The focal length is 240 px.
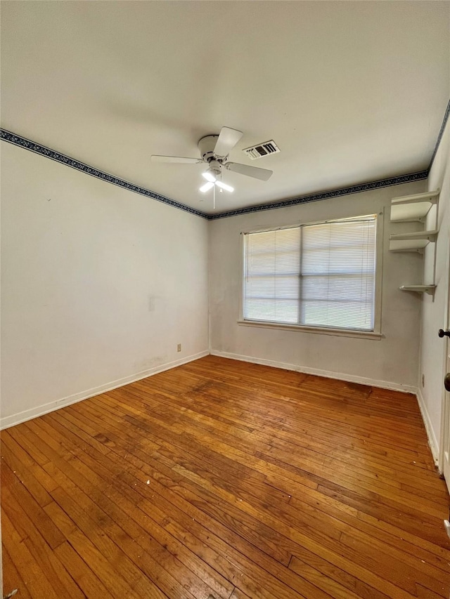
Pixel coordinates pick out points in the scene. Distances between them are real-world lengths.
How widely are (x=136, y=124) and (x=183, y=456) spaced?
2755 mm

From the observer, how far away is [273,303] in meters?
3.92

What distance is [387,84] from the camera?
1587 millimetres

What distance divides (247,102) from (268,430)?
107 inches

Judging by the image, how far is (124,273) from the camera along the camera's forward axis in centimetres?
315

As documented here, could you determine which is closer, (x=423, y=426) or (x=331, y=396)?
(x=423, y=426)

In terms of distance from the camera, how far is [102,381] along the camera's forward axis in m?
2.95

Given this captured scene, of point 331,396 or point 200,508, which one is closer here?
point 200,508

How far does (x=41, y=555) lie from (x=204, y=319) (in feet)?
11.6

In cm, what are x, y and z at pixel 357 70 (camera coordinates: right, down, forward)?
(84, -145, 149)

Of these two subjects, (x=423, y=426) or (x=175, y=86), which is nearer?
(x=175, y=86)

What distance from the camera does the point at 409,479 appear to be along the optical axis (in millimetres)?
1617

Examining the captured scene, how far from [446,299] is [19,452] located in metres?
3.41

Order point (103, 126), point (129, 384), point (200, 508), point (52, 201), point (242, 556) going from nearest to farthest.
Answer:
point (242, 556) → point (200, 508) → point (103, 126) → point (52, 201) → point (129, 384)

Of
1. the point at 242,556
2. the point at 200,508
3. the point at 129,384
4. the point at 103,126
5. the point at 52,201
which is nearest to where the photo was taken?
the point at 242,556

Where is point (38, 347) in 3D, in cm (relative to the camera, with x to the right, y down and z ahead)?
(-190, 49, 239)

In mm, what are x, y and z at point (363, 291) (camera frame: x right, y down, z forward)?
(1868, -105, 3178)

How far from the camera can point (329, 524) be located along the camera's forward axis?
132 centimetres

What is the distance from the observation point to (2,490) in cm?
152

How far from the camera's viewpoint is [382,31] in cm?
127

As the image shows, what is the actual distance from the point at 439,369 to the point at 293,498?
150 centimetres

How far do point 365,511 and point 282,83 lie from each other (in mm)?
2759

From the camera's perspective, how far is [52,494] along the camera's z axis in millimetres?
1513
